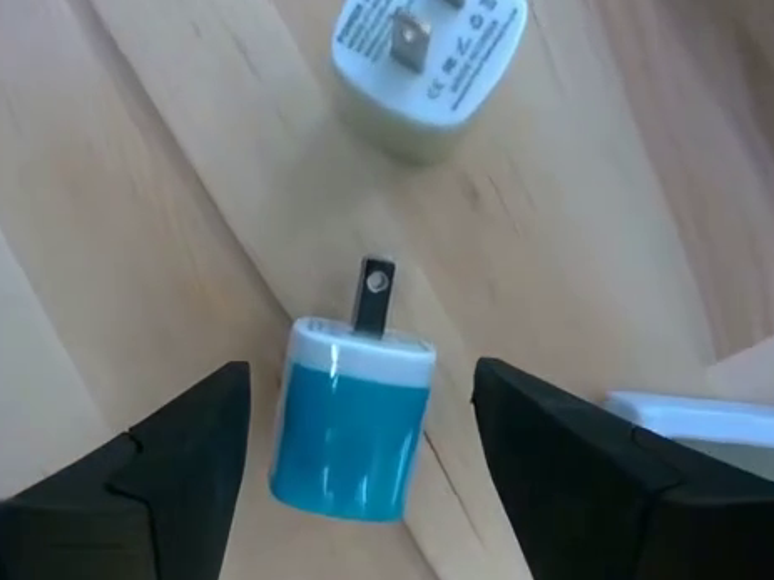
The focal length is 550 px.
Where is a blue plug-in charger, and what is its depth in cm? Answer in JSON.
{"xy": [350, 417], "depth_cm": 10.5}
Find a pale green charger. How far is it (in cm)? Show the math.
Position in the image: (433, 67)
Edges: (338, 81), (499, 81)
Apparent size = 499 - 338 = 161 px
Real size ≈ 2.8 cm
Depth = focal length * real size / apparent size = 550 * 2.8 / 161 = 9.6 cm
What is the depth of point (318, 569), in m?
0.138
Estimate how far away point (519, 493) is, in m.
0.089
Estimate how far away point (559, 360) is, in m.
0.129
